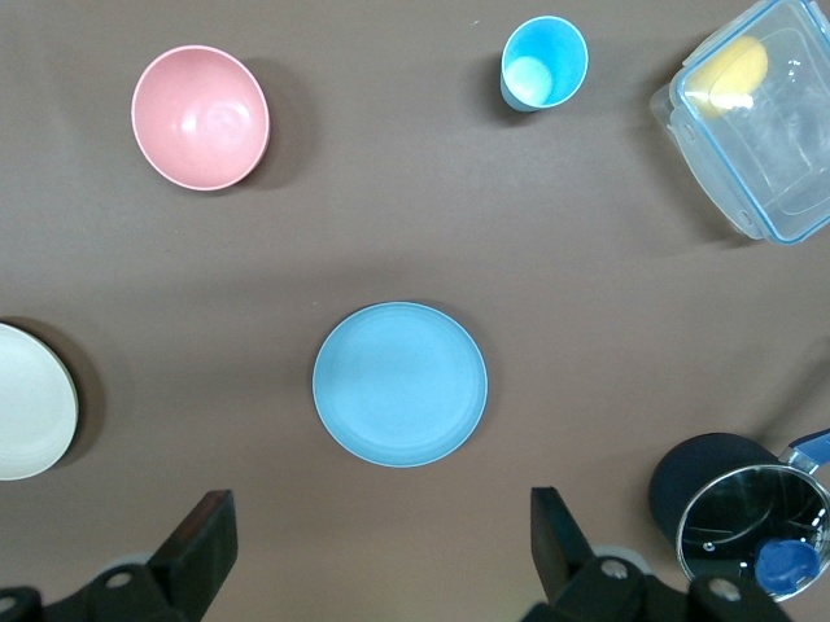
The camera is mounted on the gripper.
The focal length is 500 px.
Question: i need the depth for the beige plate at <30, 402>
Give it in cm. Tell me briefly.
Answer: Roughly 58.9cm.

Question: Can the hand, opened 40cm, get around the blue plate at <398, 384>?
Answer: Yep

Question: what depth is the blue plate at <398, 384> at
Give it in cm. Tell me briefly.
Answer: 59.3cm, roughly.

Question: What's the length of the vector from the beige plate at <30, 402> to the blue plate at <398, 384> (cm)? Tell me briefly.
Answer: I'd say 43.8cm.

